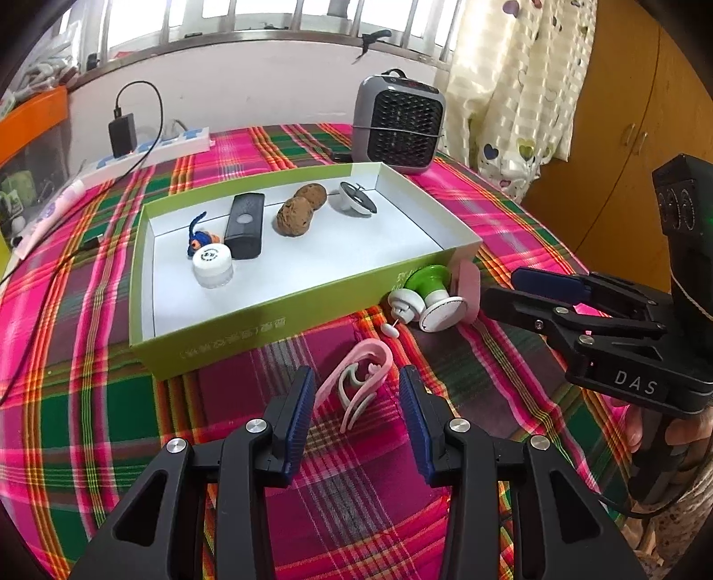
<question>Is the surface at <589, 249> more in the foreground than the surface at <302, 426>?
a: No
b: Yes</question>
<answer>a</answer>
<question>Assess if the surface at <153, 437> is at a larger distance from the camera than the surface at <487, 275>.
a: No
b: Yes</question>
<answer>a</answer>
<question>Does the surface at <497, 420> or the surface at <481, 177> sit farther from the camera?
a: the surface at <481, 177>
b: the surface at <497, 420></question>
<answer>a</answer>
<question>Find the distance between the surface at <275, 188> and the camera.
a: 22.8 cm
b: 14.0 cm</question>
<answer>a</answer>
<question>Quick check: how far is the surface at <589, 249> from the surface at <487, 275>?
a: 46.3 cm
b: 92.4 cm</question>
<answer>b</answer>
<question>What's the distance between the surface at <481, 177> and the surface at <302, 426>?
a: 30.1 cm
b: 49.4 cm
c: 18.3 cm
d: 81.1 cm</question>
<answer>b</answer>
